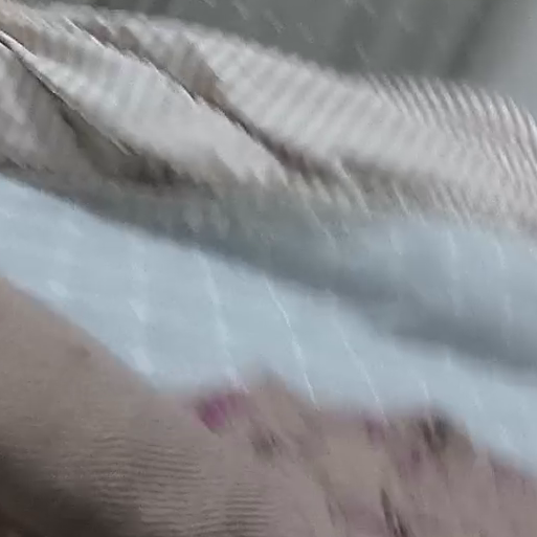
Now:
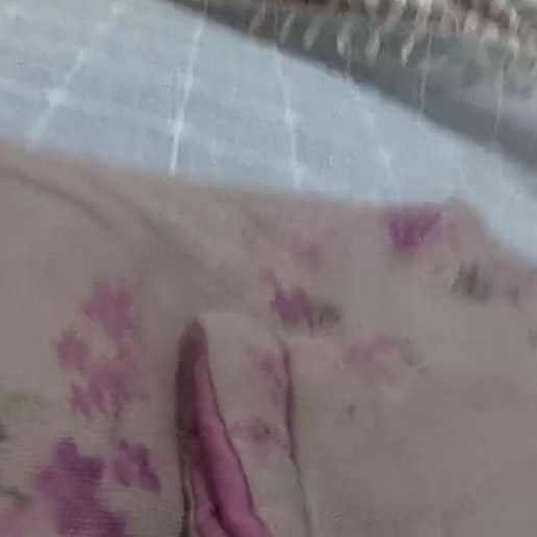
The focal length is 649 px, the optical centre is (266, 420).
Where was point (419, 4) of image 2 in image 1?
[259, 180]
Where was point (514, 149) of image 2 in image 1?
[350, 296]
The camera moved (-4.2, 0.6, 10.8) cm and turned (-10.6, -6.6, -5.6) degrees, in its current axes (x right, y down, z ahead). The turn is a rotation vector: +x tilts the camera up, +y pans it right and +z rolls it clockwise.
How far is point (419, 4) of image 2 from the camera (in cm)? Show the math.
Match in image 1: (259, 180)
Lens distortion: too large to triangulate
Depth by eye ≈ 47.3 cm
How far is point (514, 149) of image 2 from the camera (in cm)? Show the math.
Match in image 1: (350, 296)
Lens distortion: too large to triangulate
Depth by eye ≈ 52.7 cm
